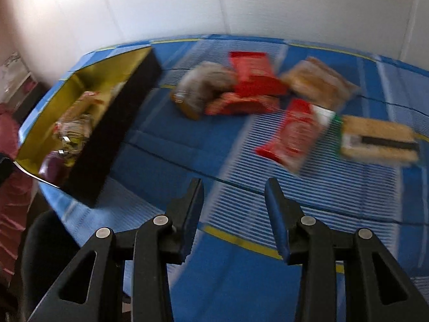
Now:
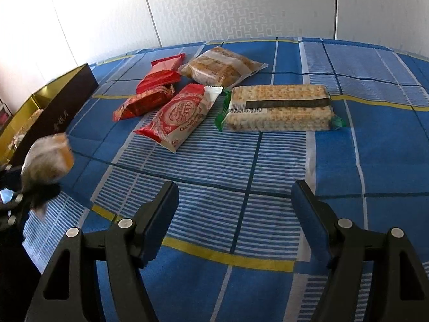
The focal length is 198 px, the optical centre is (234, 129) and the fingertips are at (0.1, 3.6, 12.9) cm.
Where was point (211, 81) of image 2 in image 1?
[316, 99]
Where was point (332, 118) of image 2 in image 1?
[417, 161]
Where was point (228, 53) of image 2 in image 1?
[327, 69]
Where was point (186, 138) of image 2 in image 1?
[305, 161]
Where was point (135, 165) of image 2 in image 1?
[253, 185]
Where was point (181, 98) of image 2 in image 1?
[297, 119]
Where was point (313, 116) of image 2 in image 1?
[405, 158]
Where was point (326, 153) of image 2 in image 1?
[407, 187]
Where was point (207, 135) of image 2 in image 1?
[323, 160]
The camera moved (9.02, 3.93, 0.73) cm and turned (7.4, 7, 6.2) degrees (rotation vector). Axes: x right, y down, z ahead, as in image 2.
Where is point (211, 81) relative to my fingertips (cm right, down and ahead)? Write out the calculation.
Match in image 1: (316, 99)
Lens distortion: too large to triangulate
Depth ≈ 21.7 cm
Right of the camera ≈ -2.6 cm
Down from the camera ≈ -5.5 cm
Offset = (right, down, depth) − fingertips = (-2.6, -5.5, 21.7) − (0.1, 3.6, 12.9) = (-2.7, -9.1, 8.8) cm
Between the fingers? no
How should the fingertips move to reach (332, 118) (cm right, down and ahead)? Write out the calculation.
Match in image 1: (417, 161)
Lens distortion: too large to triangulate
Depth ≈ 14.4 cm
Right of the camera ≈ 7.9 cm
Down from the camera ≈ -0.9 cm
Offset = (right, down, depth) − fingertips = (7.9, -0.9, 14.4) − (0.1, 3.6, 12.9) = (7.8, -4.5, 1.5) cm
Between the fingers? no
